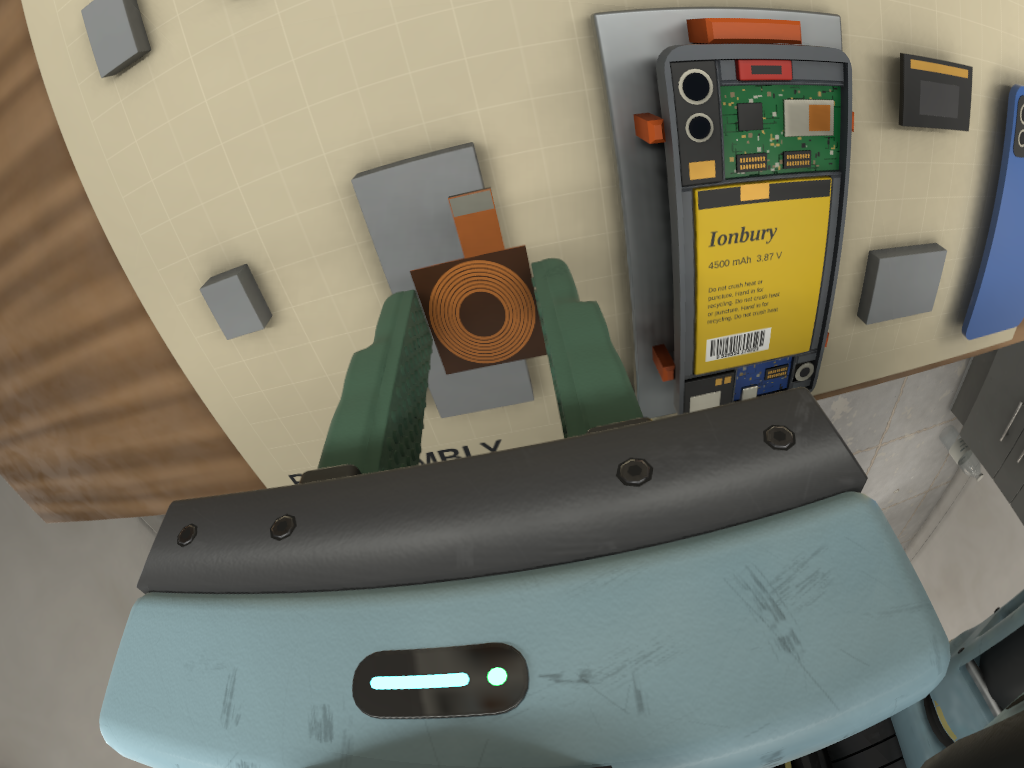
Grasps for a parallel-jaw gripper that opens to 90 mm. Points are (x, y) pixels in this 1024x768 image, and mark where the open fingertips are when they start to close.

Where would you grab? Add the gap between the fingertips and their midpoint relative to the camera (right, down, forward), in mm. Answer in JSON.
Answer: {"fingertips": [[203, 310], [279, 284]], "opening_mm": 45, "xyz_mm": [-122, -38, 193]}

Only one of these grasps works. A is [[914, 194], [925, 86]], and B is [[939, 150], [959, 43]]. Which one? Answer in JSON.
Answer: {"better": "B", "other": "finger_hits_object"}

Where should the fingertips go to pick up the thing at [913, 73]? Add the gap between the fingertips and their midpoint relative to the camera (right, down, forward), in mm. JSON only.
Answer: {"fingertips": [[921, 144], [925, 33]], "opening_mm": 56, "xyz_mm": [191, -136, 138]}

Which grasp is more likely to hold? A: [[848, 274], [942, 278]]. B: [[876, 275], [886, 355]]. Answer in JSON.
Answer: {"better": "A", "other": "finger_hits_object"}

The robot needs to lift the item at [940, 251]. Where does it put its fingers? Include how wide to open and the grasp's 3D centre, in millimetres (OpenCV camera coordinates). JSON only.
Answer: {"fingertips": [[888, 327], [910, 227]], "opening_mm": 63, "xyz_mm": [211, -57, 203]}

